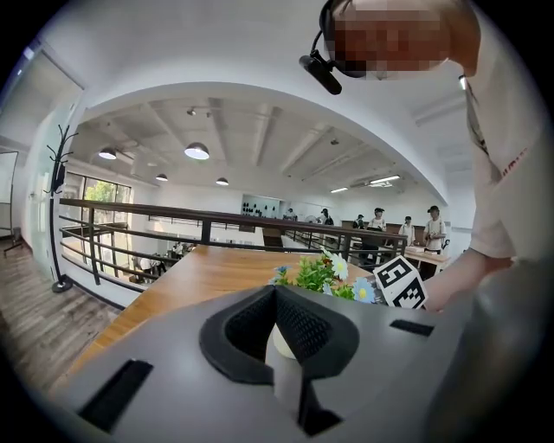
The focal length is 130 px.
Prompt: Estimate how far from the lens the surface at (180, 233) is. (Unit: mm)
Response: 5577

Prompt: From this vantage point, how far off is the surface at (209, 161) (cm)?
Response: 550.2

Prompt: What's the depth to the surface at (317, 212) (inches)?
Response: 230.9

